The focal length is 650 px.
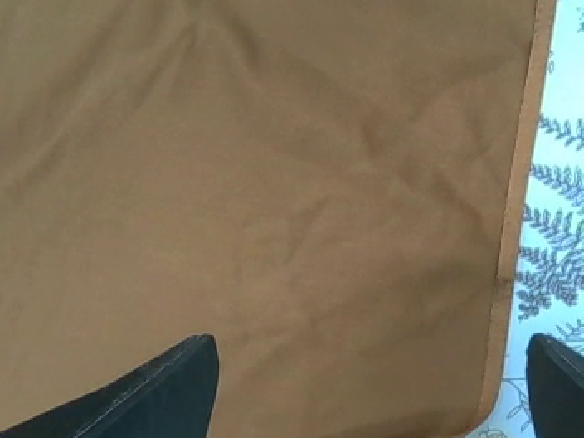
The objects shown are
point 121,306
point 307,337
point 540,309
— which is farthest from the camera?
point 121,306

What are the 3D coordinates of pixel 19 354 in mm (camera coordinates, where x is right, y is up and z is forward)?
(-135, -68, 337)

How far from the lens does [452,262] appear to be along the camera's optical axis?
285 mm

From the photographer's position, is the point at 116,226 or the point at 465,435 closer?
the point at 465,435

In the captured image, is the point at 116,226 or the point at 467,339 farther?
the point at 116,226

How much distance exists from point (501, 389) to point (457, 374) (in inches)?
0.84

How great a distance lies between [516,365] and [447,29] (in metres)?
0.151

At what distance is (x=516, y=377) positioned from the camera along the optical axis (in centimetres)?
28.0

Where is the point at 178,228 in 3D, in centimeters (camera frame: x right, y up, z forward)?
(-5.2, -0.5, 31.4)

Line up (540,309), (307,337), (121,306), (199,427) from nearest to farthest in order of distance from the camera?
(199,427) < (540,309) < (307,337) < (121,306)

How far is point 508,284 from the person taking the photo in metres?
0.279

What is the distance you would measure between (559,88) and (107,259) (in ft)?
0.727

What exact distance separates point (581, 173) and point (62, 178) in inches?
9.40

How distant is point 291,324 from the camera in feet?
0.996

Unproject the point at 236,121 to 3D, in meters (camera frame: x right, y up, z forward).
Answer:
(-0.024, 0.043, 0.304)

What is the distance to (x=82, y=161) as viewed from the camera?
0.323m

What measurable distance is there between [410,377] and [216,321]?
9.5cm

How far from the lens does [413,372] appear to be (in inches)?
11.46

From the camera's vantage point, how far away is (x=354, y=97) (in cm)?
29.1

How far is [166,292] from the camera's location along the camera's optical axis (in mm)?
317

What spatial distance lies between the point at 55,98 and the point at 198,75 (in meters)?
0.070

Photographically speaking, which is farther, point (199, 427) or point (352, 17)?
point (352, 17)

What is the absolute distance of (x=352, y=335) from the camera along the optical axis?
0.975ft
